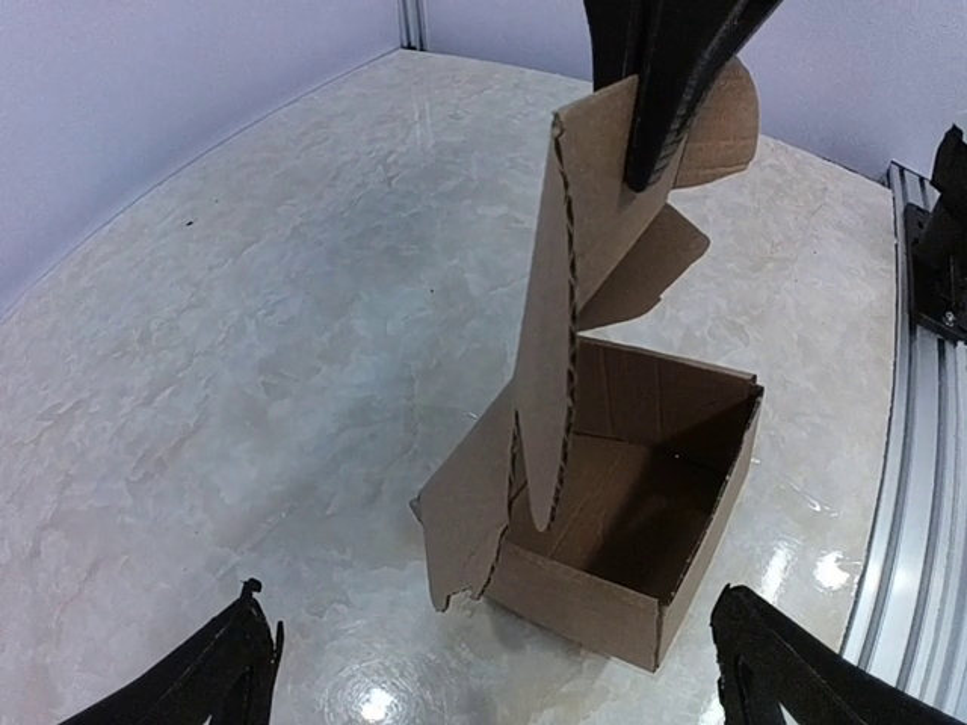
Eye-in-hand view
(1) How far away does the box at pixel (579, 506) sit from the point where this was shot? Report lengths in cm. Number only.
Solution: 25.2
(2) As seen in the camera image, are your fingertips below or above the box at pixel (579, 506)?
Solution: below
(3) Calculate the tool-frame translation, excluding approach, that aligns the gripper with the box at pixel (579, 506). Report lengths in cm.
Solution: right: 4.6 and down: 8.7
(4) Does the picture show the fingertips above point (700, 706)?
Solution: yes
